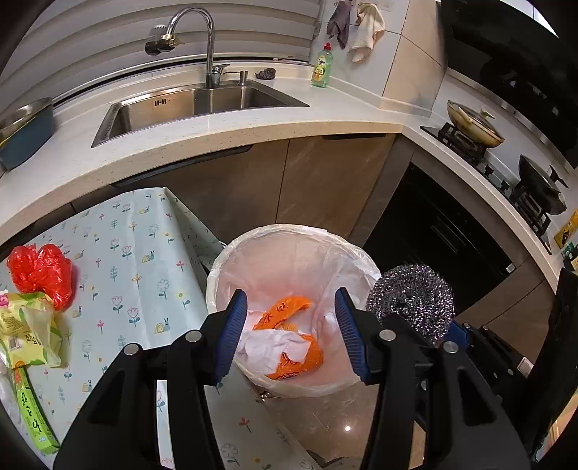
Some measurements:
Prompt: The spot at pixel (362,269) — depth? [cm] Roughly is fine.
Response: 32 cm

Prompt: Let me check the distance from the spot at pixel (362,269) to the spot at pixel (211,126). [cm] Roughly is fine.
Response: 38 cm

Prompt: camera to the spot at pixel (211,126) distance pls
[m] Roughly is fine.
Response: 0.38 m

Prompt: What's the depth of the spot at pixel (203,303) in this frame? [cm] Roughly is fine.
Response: 23 cm

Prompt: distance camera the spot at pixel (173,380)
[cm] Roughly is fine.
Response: 5 cm

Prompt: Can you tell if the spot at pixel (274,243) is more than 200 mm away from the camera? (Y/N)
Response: Y

